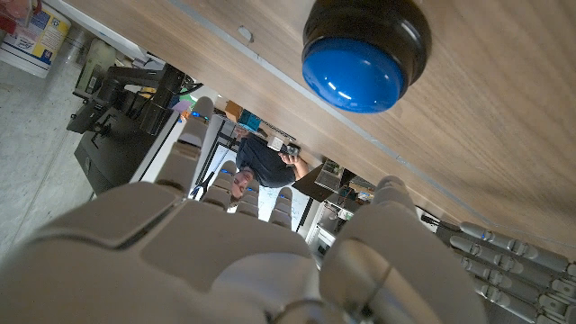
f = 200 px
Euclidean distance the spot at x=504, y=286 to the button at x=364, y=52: 0.343 metres
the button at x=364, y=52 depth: 0.112 metres
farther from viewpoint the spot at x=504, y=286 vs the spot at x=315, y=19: the spot at x=504, y=286
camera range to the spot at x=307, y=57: 0.133 metres
